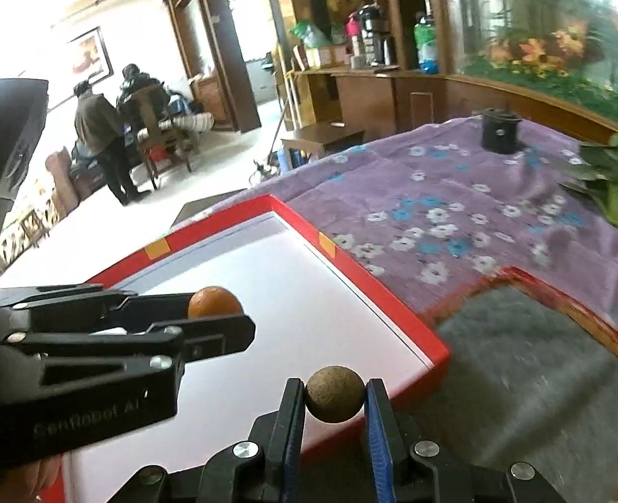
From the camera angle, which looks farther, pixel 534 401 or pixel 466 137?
pixel 466 137

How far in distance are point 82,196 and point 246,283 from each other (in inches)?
177.49

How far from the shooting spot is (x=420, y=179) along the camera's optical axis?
0.37m

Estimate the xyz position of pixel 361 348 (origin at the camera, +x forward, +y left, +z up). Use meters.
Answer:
(0.190, -0.033, -0.061)

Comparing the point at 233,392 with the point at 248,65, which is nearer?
the point at 233,392

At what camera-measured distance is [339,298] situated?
23.0 centimetres

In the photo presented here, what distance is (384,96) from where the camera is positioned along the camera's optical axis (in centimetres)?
138.9

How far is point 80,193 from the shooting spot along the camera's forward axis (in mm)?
3444

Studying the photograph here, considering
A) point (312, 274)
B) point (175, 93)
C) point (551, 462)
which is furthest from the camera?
point (175, 93)

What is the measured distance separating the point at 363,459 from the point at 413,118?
155.2 cm

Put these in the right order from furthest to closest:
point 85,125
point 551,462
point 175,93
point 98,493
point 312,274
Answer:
point 175,93, point 85,125, point 312,274, point 98,493, point 551,462

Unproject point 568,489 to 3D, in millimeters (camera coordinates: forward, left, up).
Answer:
(89, -141, -120)

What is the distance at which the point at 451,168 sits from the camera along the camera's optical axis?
38.1 cm

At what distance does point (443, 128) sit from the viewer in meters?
0.48

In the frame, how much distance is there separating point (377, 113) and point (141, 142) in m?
2.29

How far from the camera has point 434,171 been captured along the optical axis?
381mm

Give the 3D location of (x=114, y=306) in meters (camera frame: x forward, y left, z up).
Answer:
(0.136, 0.098, -0.023)

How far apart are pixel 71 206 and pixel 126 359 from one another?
461.7 centimetres

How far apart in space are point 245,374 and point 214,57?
153.29 inches

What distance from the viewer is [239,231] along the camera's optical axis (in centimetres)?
33.4

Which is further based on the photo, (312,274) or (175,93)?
(175,93)

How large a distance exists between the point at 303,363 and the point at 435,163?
335mm

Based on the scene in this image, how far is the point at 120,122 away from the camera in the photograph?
91.02 inches
